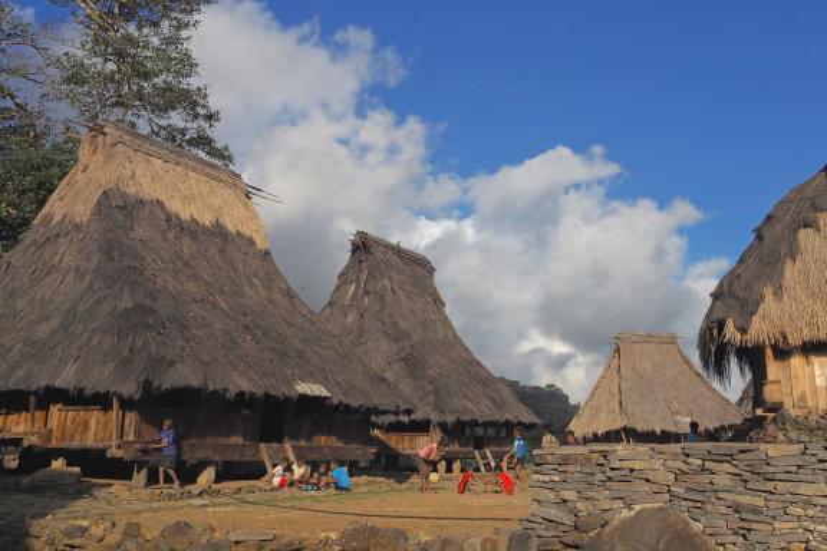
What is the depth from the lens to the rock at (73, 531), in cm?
1054.7
